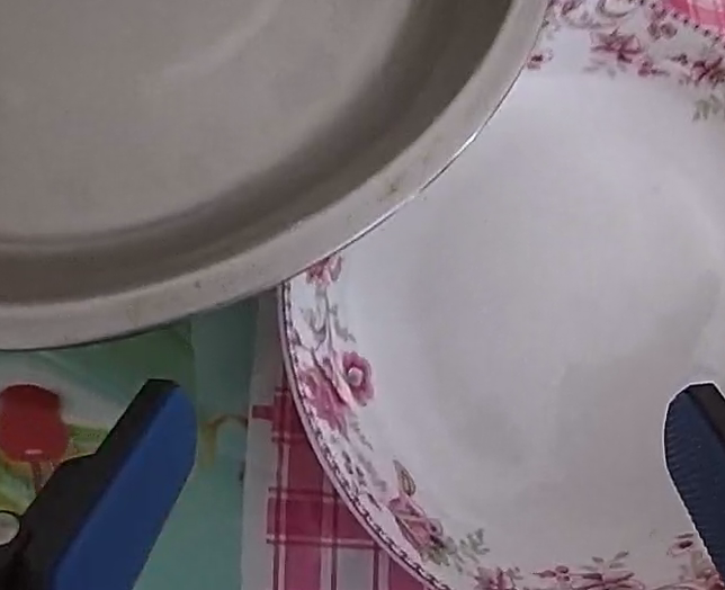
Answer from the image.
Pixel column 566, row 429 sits 18.0 cm from the camera.
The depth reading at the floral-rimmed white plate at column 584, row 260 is 18.9 cm.
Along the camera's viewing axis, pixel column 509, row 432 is 17.7 cm out.
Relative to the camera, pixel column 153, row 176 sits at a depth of 15.2 cm.
